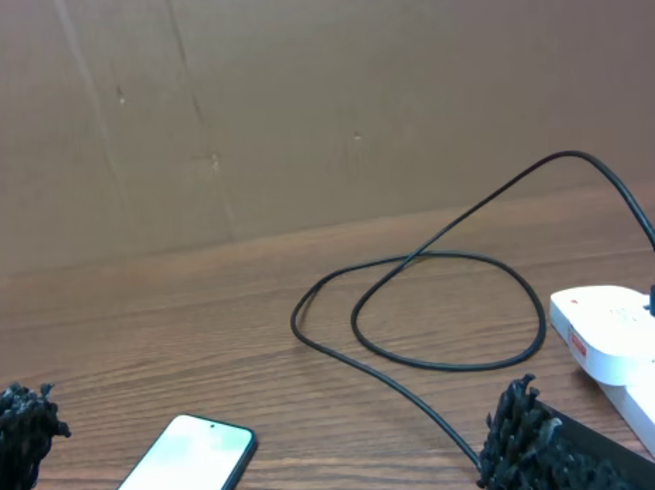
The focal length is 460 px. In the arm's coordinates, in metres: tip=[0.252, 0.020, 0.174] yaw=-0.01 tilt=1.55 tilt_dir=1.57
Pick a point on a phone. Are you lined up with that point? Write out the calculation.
Phone: pixel (190, 466)
Going straight down, the gripper lands: below the picture
Offset right in the picture: about -0.100 m
Offset up in the picture: about 0.144 m
Picture right, in the arm's axes = (cos(yaw), sin(yaw)) = (cos(-0.01), sin(-0.01)) = (1.000, -0.010)
Picture up, in the arm's axes = (-sin(yaw), cos(yaw)) = (0.010, 1.000)
Move = offset right * picture right + offset up * picture up = -0.100 * (1.000, -0.010) + 0.144 * (0.010, 1.000) = (-0.099, 0.145) m
New position = tip + move = (0.252, 0.020) + (-0.099, 0.145) = (0.153, 0.165) m
Length of the move = sqrt((-0.099)^2 + 0.145^2) = 0.176 m
Lined up (within 0.02 m)? 0.176 >= 0.02, so no
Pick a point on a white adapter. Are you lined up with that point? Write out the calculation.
White adapter: pixel (645, 354)
Going straight down, the gripper lands: below the picture
Offset right in the picture: about 0.186 m
Offset up in the picture: about 0.137 m
Picture right, in the arm's axes = (cos(yaw), sin(yaw)) = (cos(-0.01), sin(-0.01)) = (1.000, -0.010)
Picture up, in the arm's axes = (-sin(yaw), cos(yaw)) = (0.010, 1.000)
Move = offset right * picture right + offset up * picture up = 0.186 * (1.000, -0.010) + 0.137 * (0.010, 1.000) = (0.187, 0.135) m
New position = tip + move = (0.252, 0.020) + (0.187, 0.135) = (0.439, 0.155) m
Length of the move = sqrt(0.187^2 + 0.135^2) = 0.231 m
Lined up (within 0.02 m)? 0.231 >= 0.02, so no
